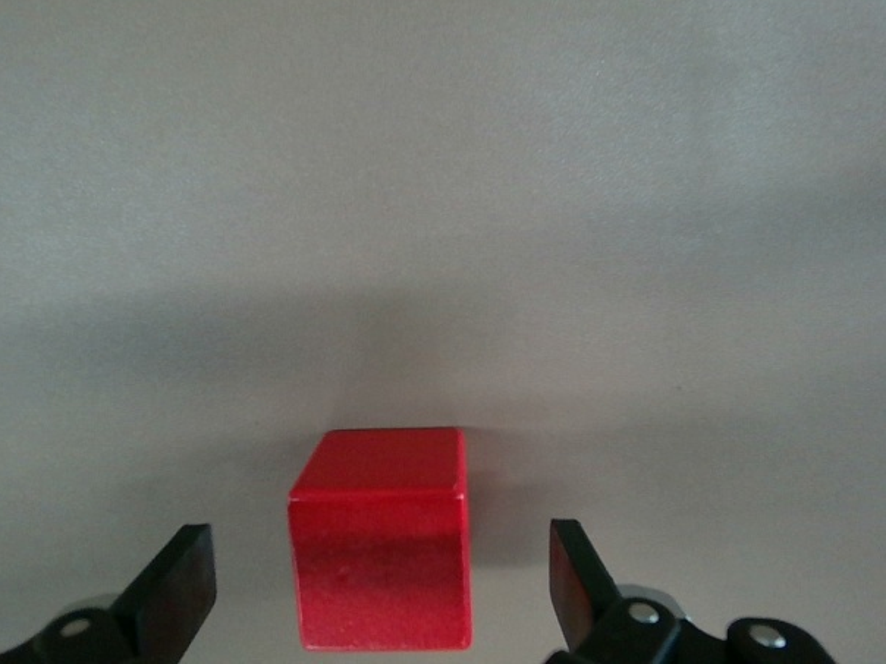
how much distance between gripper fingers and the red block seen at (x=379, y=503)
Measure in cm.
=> 1.6 cm
